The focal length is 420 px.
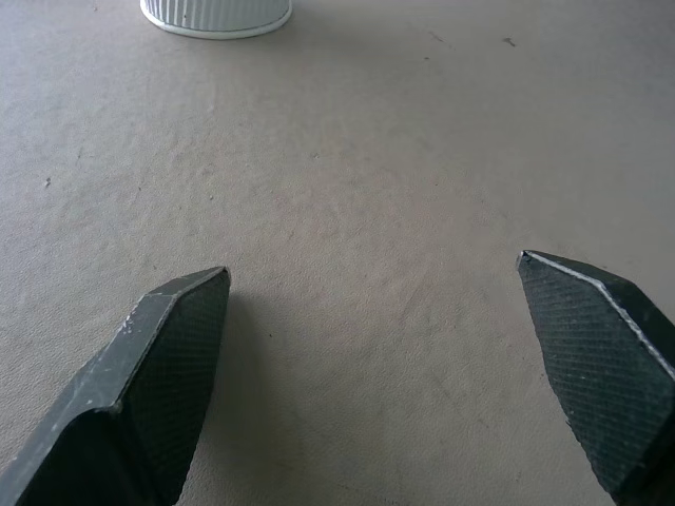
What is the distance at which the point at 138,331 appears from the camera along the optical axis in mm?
66

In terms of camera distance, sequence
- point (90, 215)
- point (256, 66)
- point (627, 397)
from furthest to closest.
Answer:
1. point (256, 66)
2. point (90, 215)
3. point (627, 397)

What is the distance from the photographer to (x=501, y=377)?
98mm

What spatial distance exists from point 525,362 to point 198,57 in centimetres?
16.0

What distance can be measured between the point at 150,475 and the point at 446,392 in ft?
0.204

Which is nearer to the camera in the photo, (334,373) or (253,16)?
(334,373)

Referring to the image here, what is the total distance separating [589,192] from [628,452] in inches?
4.01

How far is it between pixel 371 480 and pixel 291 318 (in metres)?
0.040

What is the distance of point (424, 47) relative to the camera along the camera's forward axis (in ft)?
0.627

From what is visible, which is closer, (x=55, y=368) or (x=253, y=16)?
(x=55, y=368)

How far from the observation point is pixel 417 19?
207 mm

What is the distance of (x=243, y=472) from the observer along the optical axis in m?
0.081

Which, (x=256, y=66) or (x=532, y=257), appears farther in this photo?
(x=256, y=66)

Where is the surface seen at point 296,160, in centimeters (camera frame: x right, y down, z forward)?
(-1.3, -3.0, 13.5)

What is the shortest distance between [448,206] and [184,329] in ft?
0.291

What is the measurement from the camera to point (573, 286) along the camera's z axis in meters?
0.079

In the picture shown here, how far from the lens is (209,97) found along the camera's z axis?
151 millimetres

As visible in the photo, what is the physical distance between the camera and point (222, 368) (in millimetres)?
94

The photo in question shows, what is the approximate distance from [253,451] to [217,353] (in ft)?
0.069

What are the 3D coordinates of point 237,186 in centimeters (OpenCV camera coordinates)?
(-3.0, -2.1, 12.6)

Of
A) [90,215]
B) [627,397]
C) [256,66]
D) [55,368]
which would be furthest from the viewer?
[256,66]

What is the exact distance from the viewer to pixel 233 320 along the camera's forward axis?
0.331 feet

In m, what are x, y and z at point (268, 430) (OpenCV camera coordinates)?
(-0.014, 0.037, 0.087)
